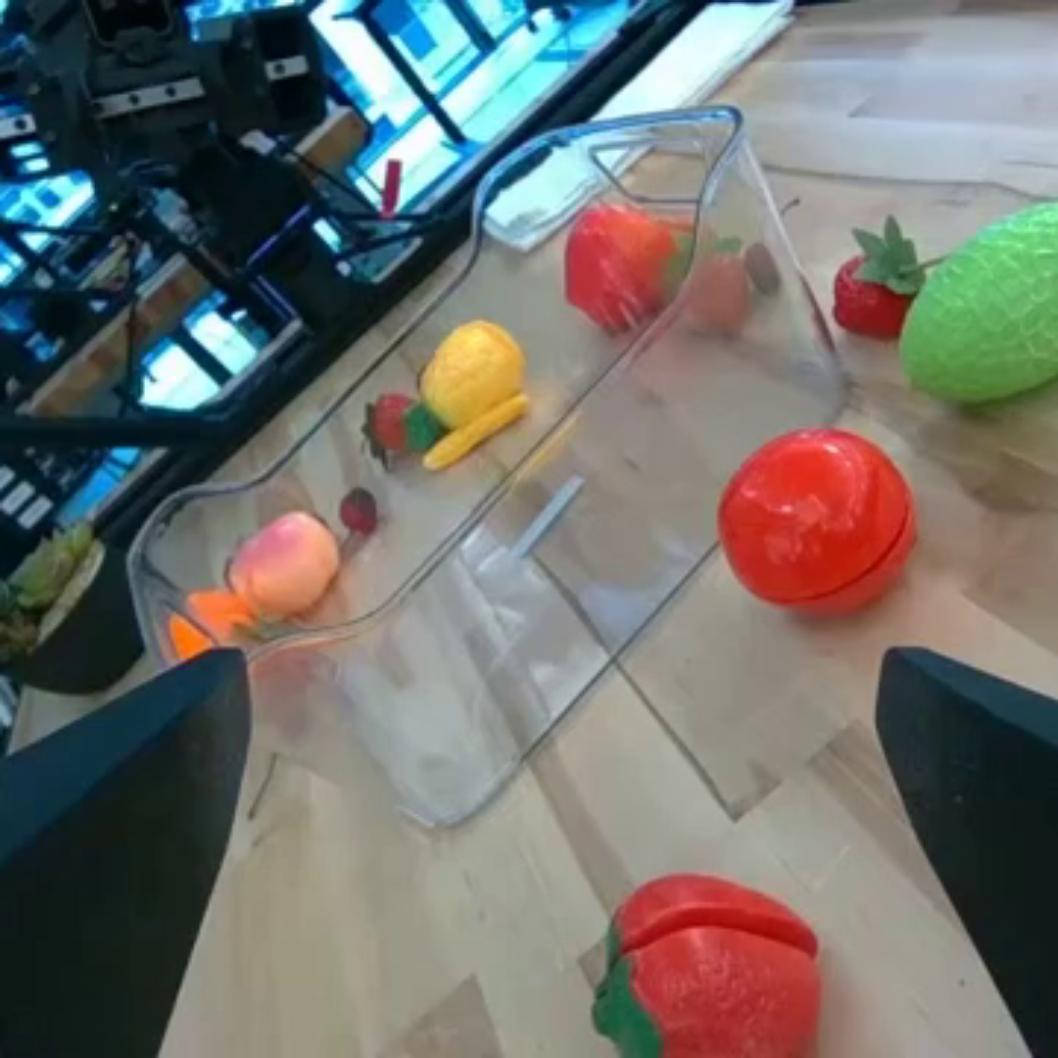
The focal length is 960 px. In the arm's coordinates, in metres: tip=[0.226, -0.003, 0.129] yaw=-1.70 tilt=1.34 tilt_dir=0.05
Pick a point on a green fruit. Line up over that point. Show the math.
Green fruit: pixel (1024, 298)
Where the gripper would land: below the image
Offset right in the image ≈ 0.087 m
Offset up in the image ≈ 0.172 m
Image right, in the arm's axes = (cos(yaw), sin(yaw)) = (cos(-1.70), sin(-1.70)) = (-0.129, -0.992)
Image up, in the arm's axes = (-sin(yaw), cos(yaw)) = (0.992, -0.129)
Move = offset right × image right + offset up × image up = 0.087 × (-0.129, -0.992) + 0.172 × (0.992, -0.129) = (0.159, -0.108) m
New position = tip + move = (0.226, -0.003) + (0.159, -0.108) = (0.385, -0.111) m
Distance to move = √(0.159² + (-0.108)²) = 0.192 m
Lined up before the move (within 0.02 m)? 0.192 ≥ 0.02, so no
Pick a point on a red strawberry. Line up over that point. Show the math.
Red strawberry: pixel (880, 277)
Where the gripper would land: below the image
Offset right in the image ≈ 0.063 m
Offset up in the image ≈ 0.239 m
Image right, in the arm's axes = (cos(yaw), sin(yaw)) = (cos(-1.70), sin(-1.70)) = (-0.129, -0.992)
Image up, in the arm's axes = (-sin(yaw), cos(yaw)) = (0.992, -0.129)
Move = offset right × image right + offset up × image up = 0.063 × (-0.129, -0.992) + 0.239 × (0.992, -0.129) = (0.229, -0.093) m
New position = tip + move = (0.226, -0.003) + (0.229, -0.093) = (0.455, -0.096) m
Distance to move = √(0.229² + (-0.093)²) = 0.247 m
Lined up before the move (within 0.02 m)? 0.247 ≥ 0.02, so no
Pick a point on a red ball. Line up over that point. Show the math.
Red ball: pixel (815, 498)
Where the gripper would land: below the image
Offset right in the image ≈ 0.014 m
Offset up in the image ≈ 0.137 m
Image right, in the arm's axes = (cos(yaw), sin(yaw)) = (cos(-1.70), sin(-1.70)) = (-0.129, -0.992)
Image up, in the arm's axes = (-sin(yaw), cos(yaw)) = (0.992, -0.129)
Move = offset right × image right + offset up × image up = 0.014 × (-0.129, -0.992) + 0.137 × (0.992, -0.129) = (0.134, -0.032) m
New position = tip + move = (0.226, -0.003) + (0.134, -0.032) = (0.360, -0.035) m
Distance to move = √(0.134² + (-0.032)²) = 0.138 m
Lined up before the move (within 0.02 m)? 0.138 ≥ 0.02, so no
